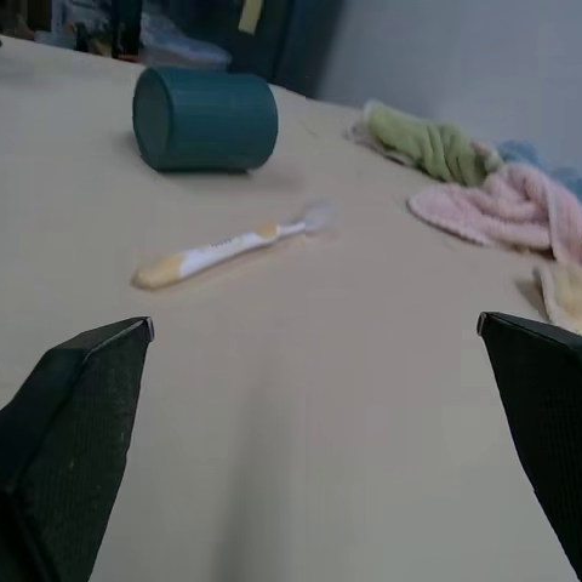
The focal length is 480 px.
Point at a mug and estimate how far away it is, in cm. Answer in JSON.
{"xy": [206, 118], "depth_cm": 36.3}
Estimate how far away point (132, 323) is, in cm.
9.5
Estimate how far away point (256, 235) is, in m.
0.32
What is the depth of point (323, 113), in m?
0.76
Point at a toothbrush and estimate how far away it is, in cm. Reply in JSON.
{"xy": [226, 250], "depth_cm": 29.4}
